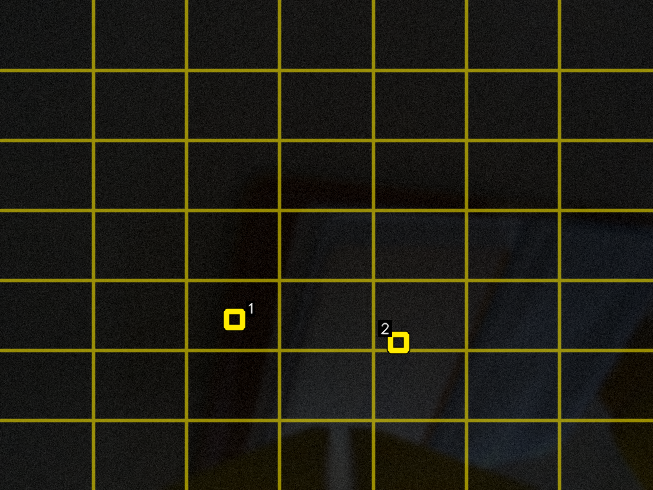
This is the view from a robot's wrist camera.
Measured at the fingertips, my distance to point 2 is 3.2 cm.
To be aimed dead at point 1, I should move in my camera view up.
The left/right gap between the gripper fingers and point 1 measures 2.0 cm to the left.
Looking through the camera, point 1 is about 9.2 cm away.
